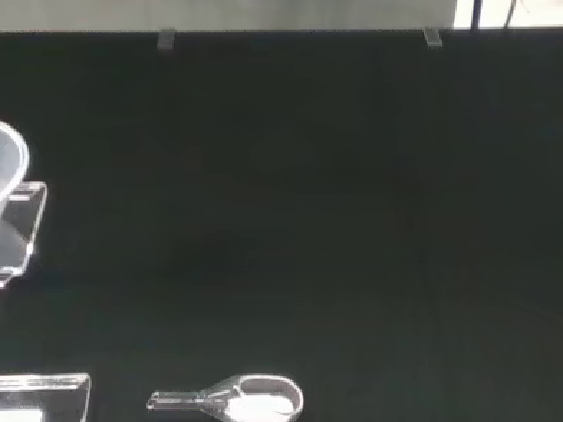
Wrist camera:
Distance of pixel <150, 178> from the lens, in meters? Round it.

Maybe 0.81 m.

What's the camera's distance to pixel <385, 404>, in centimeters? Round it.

61 cm.

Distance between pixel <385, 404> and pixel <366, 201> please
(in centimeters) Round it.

They're about 23 cm apart.

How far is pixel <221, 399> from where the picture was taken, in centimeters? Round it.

Its depth is about 60 cm.

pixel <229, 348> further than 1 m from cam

No

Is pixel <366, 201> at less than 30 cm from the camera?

No

